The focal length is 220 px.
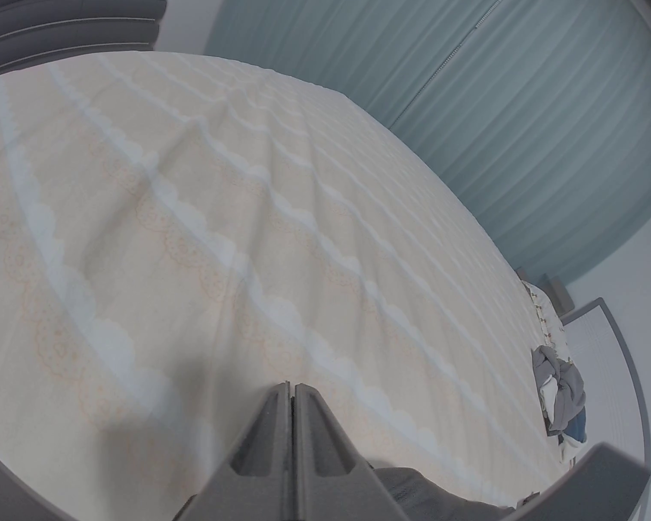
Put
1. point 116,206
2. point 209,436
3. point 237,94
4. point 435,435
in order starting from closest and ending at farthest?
point 209,436
point 116,206
point 435,435
point 237,94

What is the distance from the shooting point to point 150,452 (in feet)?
0.163

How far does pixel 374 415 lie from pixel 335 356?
46 millimetres

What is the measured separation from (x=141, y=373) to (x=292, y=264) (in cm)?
10.6

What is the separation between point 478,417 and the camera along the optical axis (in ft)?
0.593

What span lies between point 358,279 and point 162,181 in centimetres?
16.0

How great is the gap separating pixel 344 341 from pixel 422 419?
0.292 feet

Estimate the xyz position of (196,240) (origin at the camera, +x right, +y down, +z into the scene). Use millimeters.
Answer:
(-73, -12, 114)

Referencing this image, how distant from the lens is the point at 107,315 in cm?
6.6

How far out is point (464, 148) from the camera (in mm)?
1211

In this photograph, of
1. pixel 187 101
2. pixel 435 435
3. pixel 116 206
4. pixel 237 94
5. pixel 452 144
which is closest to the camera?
pixel 116 206

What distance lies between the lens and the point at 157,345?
0.074 meters

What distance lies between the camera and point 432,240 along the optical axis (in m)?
0.350

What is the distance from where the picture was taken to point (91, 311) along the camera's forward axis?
0.062 metres

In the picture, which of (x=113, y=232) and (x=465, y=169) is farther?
(x=465, y=169)

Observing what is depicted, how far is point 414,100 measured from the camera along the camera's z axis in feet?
3.896

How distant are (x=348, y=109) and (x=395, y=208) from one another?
0.615m

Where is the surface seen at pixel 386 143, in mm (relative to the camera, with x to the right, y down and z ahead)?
(200, -370, 669)

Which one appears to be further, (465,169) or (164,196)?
(465,169)

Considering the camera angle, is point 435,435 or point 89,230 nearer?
point 89,230

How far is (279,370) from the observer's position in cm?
10.2

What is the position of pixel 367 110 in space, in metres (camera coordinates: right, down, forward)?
(0.302, -0.984, 1.325)

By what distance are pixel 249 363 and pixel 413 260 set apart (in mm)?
223
